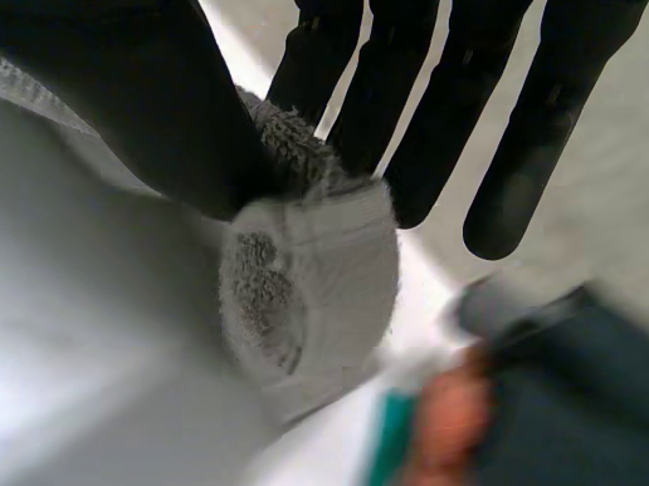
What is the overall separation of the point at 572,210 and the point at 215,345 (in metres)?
0.465

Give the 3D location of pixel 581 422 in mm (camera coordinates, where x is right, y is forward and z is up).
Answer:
(107, 202, -75)

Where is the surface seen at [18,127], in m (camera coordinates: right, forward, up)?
(-0.190, 0.310, 0.072)

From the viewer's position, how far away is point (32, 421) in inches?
8.49

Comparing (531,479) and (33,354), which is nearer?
(531,479)

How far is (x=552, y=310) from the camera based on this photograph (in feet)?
0.876

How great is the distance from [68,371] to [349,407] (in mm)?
184

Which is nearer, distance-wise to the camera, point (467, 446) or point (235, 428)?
point (467, 446)

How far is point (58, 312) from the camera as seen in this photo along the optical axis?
25.2cm

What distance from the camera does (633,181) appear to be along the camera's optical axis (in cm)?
53.7

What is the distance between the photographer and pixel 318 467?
29.8cm

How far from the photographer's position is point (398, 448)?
0.336 meters

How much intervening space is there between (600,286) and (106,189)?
0.545m

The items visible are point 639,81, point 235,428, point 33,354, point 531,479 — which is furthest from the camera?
point 639,81

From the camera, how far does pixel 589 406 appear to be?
20.8 centimetres

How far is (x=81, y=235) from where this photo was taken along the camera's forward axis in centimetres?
29.0

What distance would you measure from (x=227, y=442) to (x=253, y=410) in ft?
0.092

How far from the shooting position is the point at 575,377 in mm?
221

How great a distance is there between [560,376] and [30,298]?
0.258 metres

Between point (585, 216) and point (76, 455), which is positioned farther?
point (585, 216)

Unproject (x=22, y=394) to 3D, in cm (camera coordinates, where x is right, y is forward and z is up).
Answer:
(-13.3, 21.9, -6.7)

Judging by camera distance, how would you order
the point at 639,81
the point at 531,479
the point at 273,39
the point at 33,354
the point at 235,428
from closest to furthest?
1. the point at 531,479
2. the point at 33,354
3. the point at 235,428
4. the point at 639,81
5. the point at 273,39

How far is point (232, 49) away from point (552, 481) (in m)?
0.624
